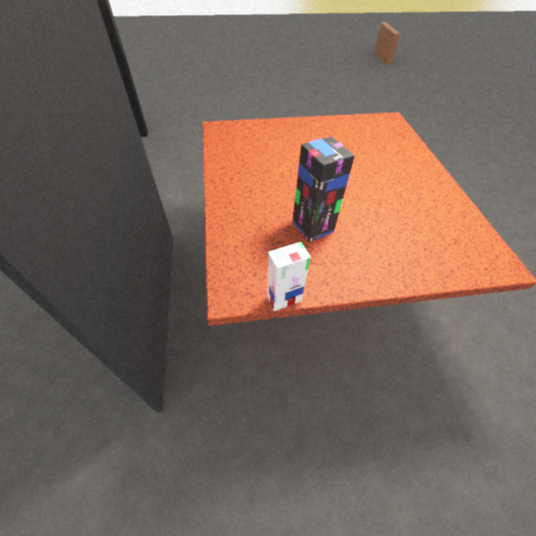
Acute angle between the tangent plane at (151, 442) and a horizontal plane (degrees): 0
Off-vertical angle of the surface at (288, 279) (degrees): 0
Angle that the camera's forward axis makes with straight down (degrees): 38
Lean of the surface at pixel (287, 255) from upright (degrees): 90
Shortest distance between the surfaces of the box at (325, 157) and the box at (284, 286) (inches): 5.6
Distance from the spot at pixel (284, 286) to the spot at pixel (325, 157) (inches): 10.6
